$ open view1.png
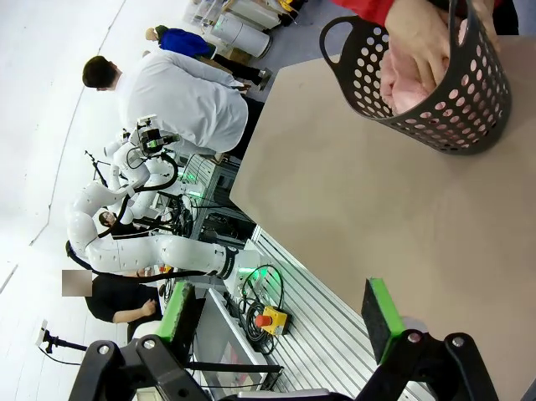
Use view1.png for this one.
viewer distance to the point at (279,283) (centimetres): 103.9
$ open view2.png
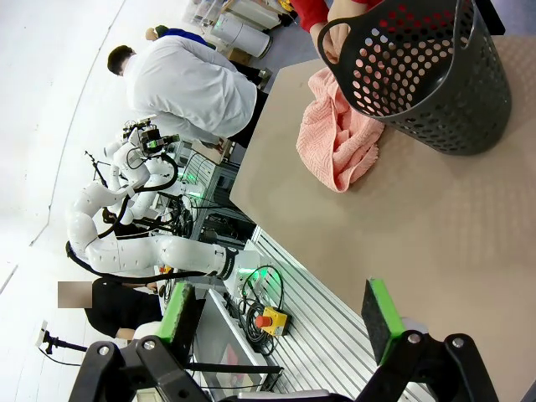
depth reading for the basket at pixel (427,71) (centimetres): 47.9
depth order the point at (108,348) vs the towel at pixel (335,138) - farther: towel at pixel (335,138)
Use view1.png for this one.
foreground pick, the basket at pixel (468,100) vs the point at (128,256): basket at pixel (468,100)
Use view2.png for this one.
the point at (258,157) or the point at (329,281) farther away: point at (258,157)
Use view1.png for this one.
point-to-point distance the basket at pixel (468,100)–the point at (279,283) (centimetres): 86.6
